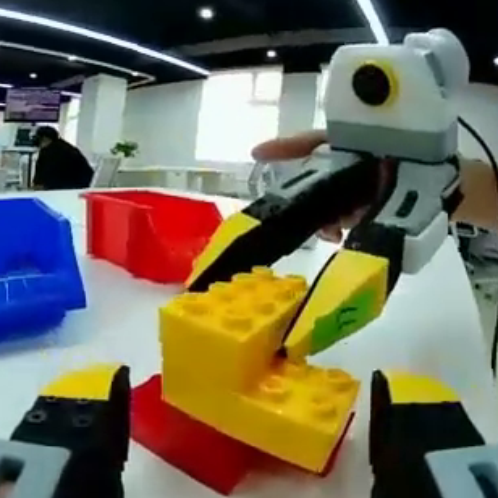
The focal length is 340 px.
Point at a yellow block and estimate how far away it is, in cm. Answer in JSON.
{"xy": [223, 333], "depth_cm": 9.7}
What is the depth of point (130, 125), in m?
5.824
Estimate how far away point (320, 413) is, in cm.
8.6
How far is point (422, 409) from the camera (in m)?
0.070
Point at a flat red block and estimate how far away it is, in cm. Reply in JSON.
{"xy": [191, 438], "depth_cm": 11.6}
